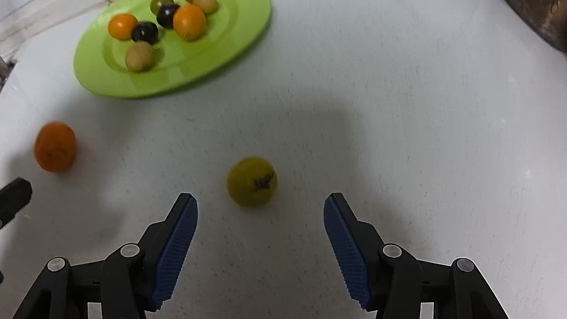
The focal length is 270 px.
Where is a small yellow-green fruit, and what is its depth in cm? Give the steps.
Position in the image: (251, 180)
Endpoints: (226, 181), (277, 181)
Size in pixels = 277 - 226 = 51 px
Real size ~ 2.8 cm
Distance = focal length * real size / size in pixels = 270 * 2.8 / 51 = 14.8 cm
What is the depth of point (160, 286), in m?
0.07
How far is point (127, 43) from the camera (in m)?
0.25
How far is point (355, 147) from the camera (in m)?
0.17
